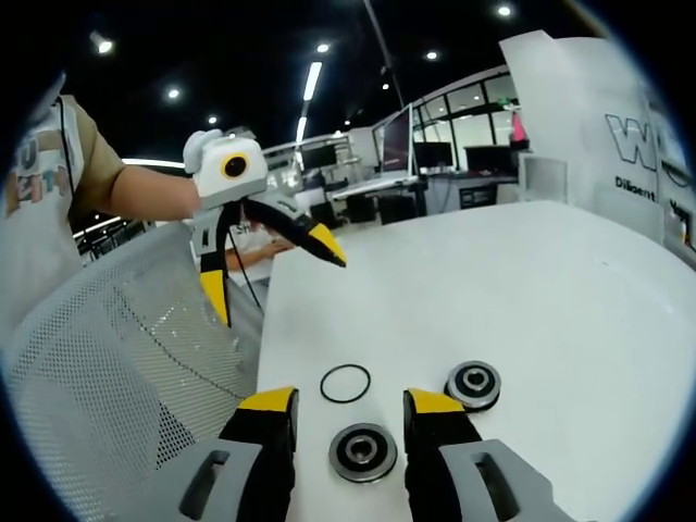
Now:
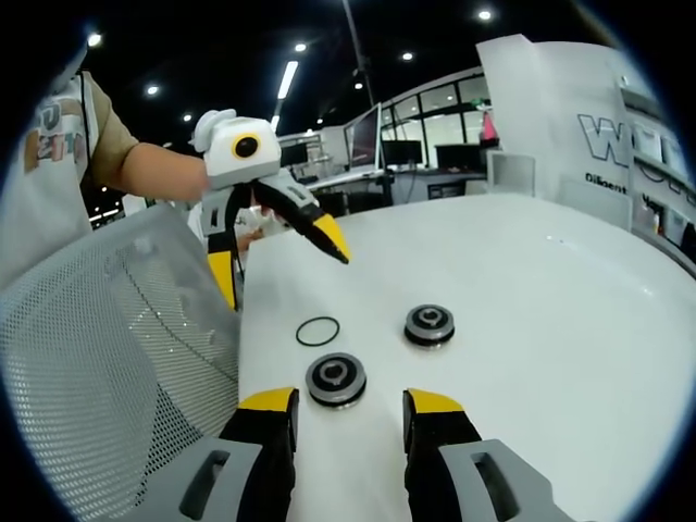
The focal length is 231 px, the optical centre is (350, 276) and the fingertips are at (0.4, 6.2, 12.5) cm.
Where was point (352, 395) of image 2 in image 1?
[382, 473]
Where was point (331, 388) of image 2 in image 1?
[357, 468]
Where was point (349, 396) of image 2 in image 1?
[377, 475]
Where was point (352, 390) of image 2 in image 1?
[382, 470]
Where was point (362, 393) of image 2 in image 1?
[391, 468]
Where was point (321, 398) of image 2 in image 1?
[347, 477]
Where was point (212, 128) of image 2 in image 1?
[201, 149]
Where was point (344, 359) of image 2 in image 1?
[373, 432]
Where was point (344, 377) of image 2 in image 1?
[373, 456]
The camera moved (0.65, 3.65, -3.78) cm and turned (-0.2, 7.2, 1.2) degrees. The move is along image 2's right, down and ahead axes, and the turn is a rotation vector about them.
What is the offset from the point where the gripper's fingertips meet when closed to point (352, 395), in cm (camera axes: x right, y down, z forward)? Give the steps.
In image 1: (382, 473)
Lens distortion: too large to triangulate
Estimated depth ≈ 13.6 cm
Right of the camera ≈ 0.2 cm
Down from the camera ≈ 7.7 cm
From the fingertips = (right, down, depth) - fingertips = (0.2, 7.7, 13.6) - (0.4, 6.2, 12.5) = (-0.2, 1.5, 1.1) cm
Is that point where the fingertips would close? maybe
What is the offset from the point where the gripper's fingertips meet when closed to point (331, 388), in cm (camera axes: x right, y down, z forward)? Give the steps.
In image 1: (357, 468)
Lens distortion: too large to triangulate
Estimated depth ≈ 13.6 cm
Right of the camera ≈ -1.2 cm
Down from the camera ≈ 7.2 cm
From the fingertips = (right, down, depth) - fingertips = (-1.2, 7.2, 13.6) - (0.4, 6.2, 12.5) = (-1.6, 1.0, 1.1) cm
Is that point where the fingertips would close? maybe
